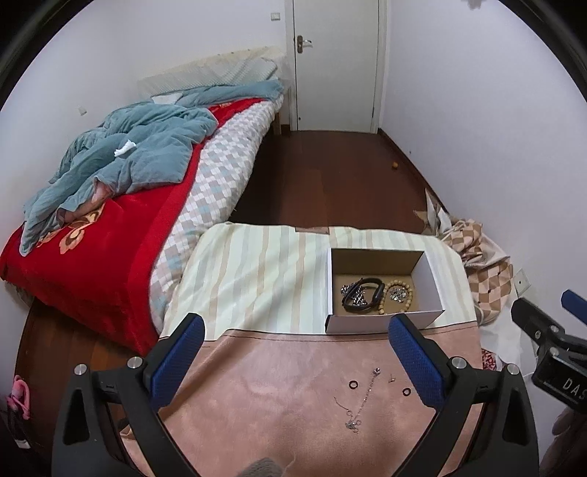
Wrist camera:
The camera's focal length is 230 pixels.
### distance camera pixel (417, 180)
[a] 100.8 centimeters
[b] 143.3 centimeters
[b]

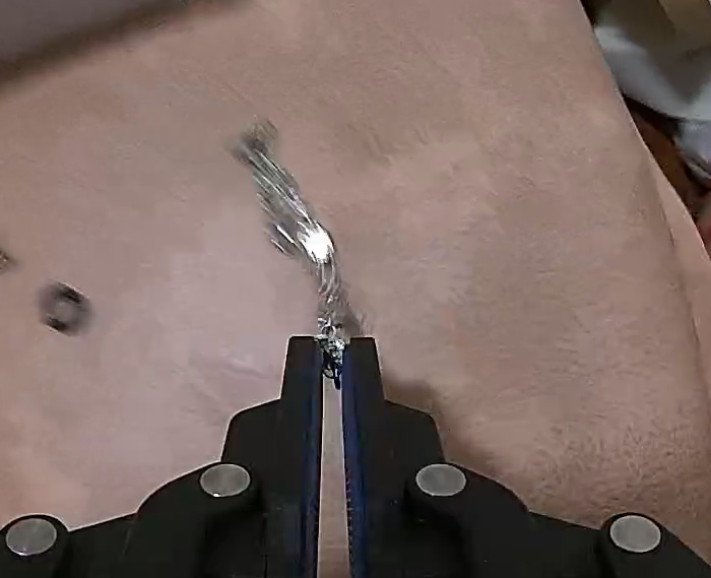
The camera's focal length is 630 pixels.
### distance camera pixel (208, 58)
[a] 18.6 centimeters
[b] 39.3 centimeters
[a]

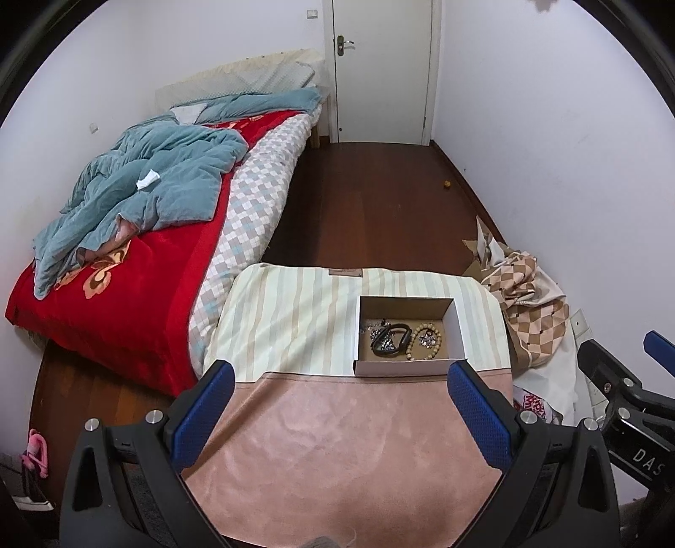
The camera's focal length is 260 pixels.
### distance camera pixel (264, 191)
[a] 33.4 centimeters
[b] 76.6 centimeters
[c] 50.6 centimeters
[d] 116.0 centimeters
[b]

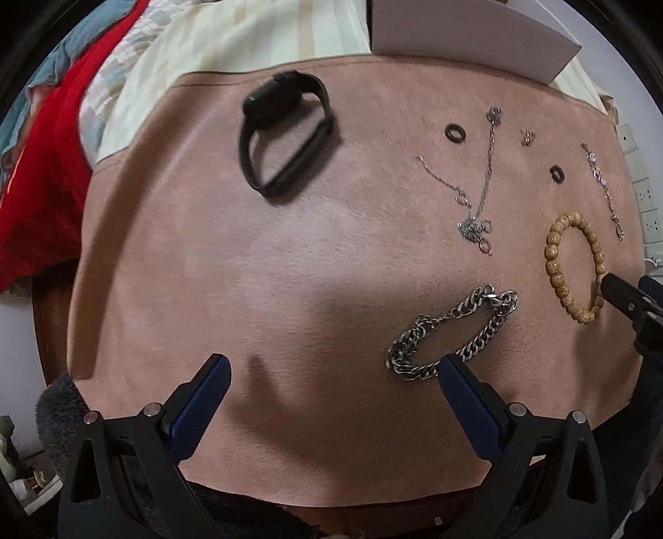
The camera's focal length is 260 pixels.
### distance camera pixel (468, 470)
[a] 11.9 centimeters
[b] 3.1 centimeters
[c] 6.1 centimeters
[a]

